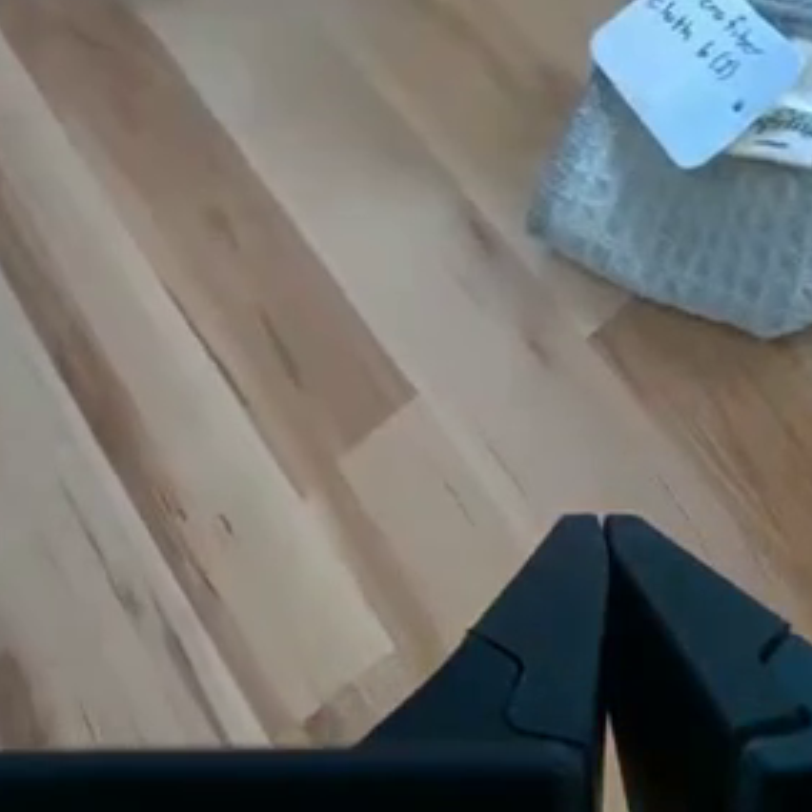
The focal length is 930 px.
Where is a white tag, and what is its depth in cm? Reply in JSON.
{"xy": [699, 64], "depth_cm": 21.7}
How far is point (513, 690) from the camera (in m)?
0.065
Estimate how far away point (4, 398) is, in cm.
29.2
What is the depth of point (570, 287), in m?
0.244
